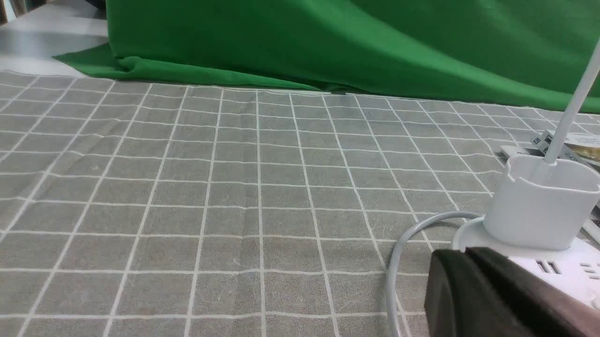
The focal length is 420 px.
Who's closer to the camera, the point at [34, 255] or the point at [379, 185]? The point at [34, 255].
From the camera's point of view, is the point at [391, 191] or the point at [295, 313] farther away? The point at [391, 191].
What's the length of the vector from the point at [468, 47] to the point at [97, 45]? 58.8 cm.
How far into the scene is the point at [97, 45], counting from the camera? 70.6 cm.
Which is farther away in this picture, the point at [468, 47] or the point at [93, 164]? The point at [468, 47].
